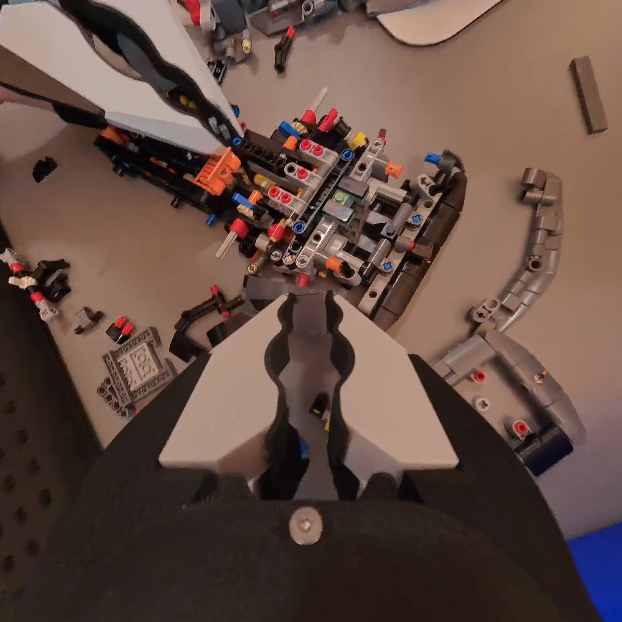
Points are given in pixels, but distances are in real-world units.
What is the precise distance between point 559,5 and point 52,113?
1.244 feet

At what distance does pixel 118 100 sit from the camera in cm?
14.7

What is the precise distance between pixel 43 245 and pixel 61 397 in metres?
0.125

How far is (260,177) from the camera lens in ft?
0.601

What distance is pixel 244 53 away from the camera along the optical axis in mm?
225

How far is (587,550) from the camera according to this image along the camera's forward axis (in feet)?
0.439

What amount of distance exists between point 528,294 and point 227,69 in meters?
0.262

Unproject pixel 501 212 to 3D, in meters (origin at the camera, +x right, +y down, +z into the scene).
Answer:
(0.114, -0.058, 0.179)

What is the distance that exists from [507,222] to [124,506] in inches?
8.50

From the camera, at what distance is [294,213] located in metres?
0.163

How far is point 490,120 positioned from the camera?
0.618 ft

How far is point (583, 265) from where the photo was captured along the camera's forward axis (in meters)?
0.166

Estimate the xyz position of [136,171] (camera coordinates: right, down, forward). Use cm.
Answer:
(-12.8, -10.1, 21.7)

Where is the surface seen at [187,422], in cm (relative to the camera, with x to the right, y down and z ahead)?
(-3.0, 2.8, 7.0)

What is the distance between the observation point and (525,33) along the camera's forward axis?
0.193 m

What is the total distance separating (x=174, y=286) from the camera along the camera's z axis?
209 mm

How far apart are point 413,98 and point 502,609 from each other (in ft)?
0.806

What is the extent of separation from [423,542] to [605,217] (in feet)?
0.695
